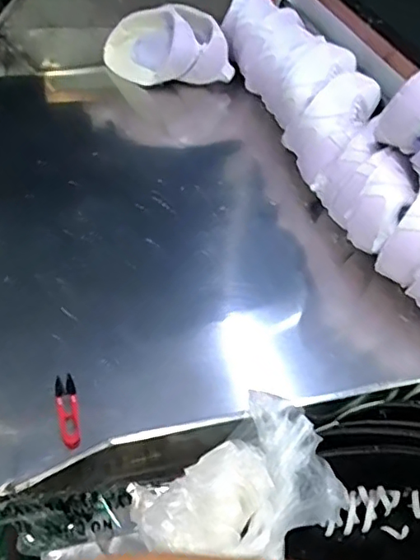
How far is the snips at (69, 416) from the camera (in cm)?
67.0
